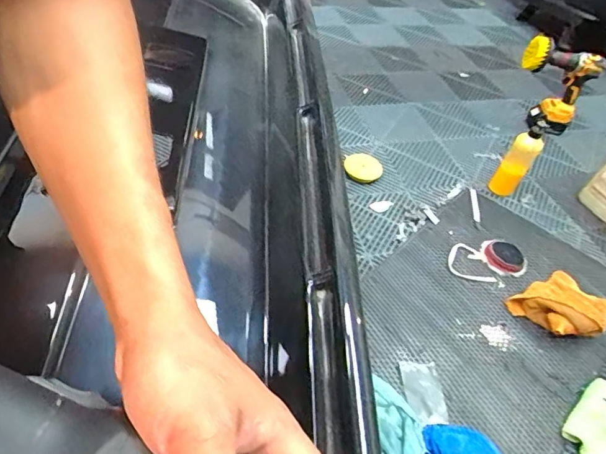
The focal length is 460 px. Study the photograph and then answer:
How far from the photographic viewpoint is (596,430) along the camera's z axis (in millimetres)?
809

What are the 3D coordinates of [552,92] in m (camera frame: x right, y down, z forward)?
(0.801, -0.434, 1.552)

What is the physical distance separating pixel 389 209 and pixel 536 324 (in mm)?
401

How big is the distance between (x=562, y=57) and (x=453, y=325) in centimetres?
97.3

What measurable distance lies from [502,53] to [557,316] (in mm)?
1407

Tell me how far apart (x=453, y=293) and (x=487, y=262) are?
0.12 meters

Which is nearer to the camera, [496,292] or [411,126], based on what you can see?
[496,292]

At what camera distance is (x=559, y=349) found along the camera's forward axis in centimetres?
95.1

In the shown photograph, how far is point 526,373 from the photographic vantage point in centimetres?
89.8

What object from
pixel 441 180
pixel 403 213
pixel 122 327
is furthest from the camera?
pixel 441 180

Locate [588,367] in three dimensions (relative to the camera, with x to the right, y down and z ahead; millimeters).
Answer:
(541, 268, 922)

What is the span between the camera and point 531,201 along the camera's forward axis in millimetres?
1273

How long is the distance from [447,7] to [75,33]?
230.0 centimetres

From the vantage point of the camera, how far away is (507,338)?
3.094ft

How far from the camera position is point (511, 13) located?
2.03 meters

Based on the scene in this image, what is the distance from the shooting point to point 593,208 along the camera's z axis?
1276mm

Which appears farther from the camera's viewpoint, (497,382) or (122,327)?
(497,382)

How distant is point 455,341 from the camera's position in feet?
3.03

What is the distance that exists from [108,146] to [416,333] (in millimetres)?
802

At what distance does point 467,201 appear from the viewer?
4.084ft

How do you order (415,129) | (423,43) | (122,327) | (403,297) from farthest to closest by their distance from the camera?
(423,43), (415,129), (403,297), (122,327)

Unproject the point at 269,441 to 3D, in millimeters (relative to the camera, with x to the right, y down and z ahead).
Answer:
(-15, 97, 207)

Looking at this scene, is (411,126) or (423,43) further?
(423,43)
